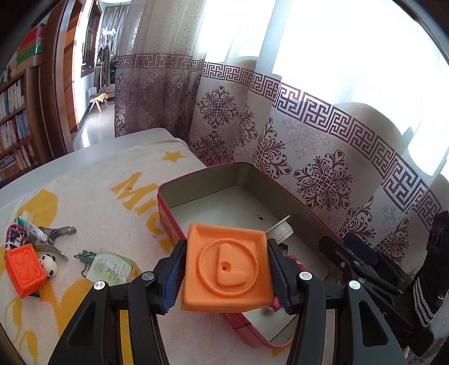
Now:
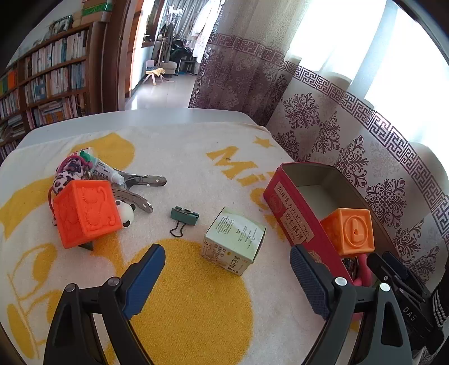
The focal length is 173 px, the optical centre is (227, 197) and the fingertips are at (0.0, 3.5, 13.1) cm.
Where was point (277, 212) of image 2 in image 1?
[169, 235]
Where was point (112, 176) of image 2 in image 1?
[38, 235]
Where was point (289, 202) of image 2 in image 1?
[170, 225]
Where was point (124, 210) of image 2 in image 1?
[47, 263]
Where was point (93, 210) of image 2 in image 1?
[24, 269]
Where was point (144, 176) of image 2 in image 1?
[60, 228]
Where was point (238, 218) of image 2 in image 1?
[110, 257]
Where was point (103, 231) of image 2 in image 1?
[33, 283]
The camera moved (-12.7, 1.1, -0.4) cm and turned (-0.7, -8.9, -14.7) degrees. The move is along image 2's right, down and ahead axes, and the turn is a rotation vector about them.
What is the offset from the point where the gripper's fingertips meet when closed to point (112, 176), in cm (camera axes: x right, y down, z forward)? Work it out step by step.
Same point in image 1: (38, 235)
Lens distortion: too large to triangulate
Depth: about 18.6 cm
Right of the camera: about -14.7 cm
Down from the camera: about -2.8 cm
Offset = (right, down, depth) - fingertips = (-14.7, -2.8, 18.6) - (0.0, 3.5, 13.1) = (-14.7, -6.3, 5.5) cm
If I closed now, would that point be between the fingertips? no
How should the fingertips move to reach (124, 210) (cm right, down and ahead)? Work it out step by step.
Same point in image 1: (47, 263)
Lens distortion: too large to triangulate
Depth: about 16.6 cm
Right of the camera: about -11.3 cm
Down from the camera: about 1.4 cm
Offset = (right, down, depth) - fingertips = (-11.3, 1.4, 16.6) - (0.0, 3.5, 13.1) = (-11.3, -2.1, 3.5) cm
If I closed now, would that point be between the fingertips? no
